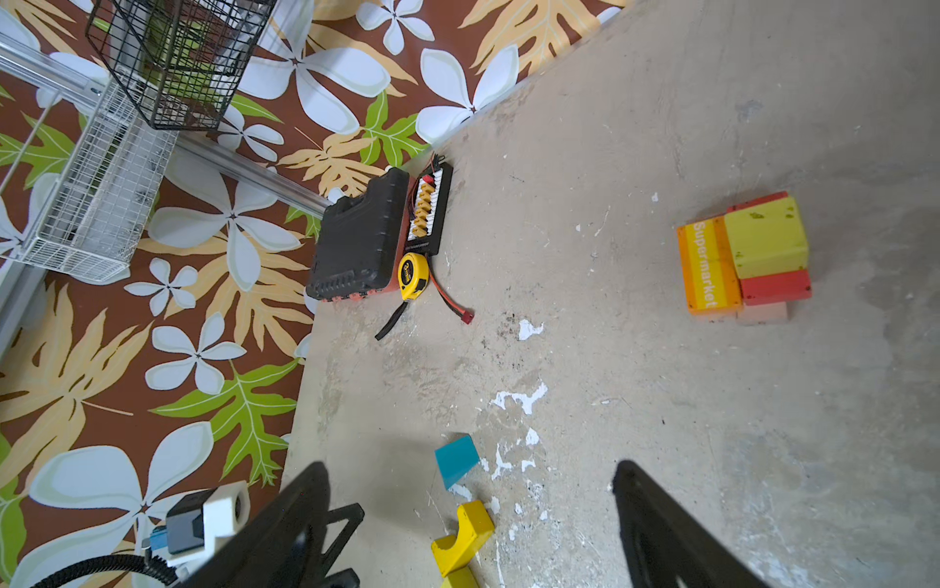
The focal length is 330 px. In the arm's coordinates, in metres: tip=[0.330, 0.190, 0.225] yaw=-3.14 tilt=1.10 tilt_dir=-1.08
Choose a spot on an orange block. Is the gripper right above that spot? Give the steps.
Orange block: at (713, 286)
Spot straight below the gripper: (670, 465)
Offset right in the picture ≈ 0.059 m
Offset up in the picture ≈ 0.096 m
Picture right, in the arm's axes = (cos(yaw), sin(yaw)) = (cos(-3.14), sin(-3.14)) = (-1.000, -0.002)
Picture up, in the arm's axes = (-sin(yaw), cos(yaw)) = (0.002, -1.000)
Move = offset right * picture right + offset up * picture up = 0.059 * (-1.000, -0.002) + 0.096 * (0.002, -1.000) = (-0.059, -0.096) m
Goal = tip + move = (0.330, 0.190) + (-0.059, -0.096) = (0.271, 0.094) m
Length of the move = sqrt((-0.059)^2 + (-0.096)^2) = 0.113 m
Lined up (within 0.02 m)? 0.113 >= 0.02, so no
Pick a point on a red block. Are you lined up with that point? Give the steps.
Red block: at (788, 286)
Spot straight below the gripper: (670, 465)
Offset right in the picture ≈ 0.092 m
Offset up in the picture ≈ 0.085 m
Picture right, in the arm's axes = (cos(yaw), sin(yaw)) = (cos(-3.14), sin(-3.14)) = (-1.000, -0.002)
Picture up, in the arm's axes = (-sin(yaw), cos(yaw)) = (0.002, -1.000)
Move = offset right * picture right + offset up * picture up = 0.092 * (-1.000, -0.002) + 0.085 * (0.002, -1.000) = (-0.092, -0.085) m
Goal = tip + move = (0.330, 0.190) + (-0.092, -0.085) = (0.238, 0.105) m
Length of the move = sqrt((-0.092)^2 + (-0.085)^2) = 0.125 m
Lined up (within 0.02 m)? 0.125 >= 0.02, so no
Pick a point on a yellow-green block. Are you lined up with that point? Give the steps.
Yellow-green block: at (765, 227)
Spot straight below the gripper: (670, 465)
Offset right in the picture ≈ 0.090 m
Offset up in the picture ≈ 0.107 m
Picture right, in the arm's axes = (cos(yaw), sin(yaw)) = (cos(-3.14), sin(-3.14)) = (-1.000, -0.002)
Picture up, in the arm's axes = (-sin(yaw), cos(yaw)) = (0.002, -1.000)
Move = offset right * picture right + offset up * picture up = 0.090 * (-1.000, -0.002) + 0.107 * (0.002, -1.000) = (-0.090, -0.107) m
Goal = tip + move = (0.330, 0.190) + (-0.090, -0.107) = (0.240, 0.083) m
Length of the move = sqrt((-0.090)^2 + (-0.107)^2) = 0.140 m
Lined up (within 0.02 m)? 0.140 >= 0.02, so no
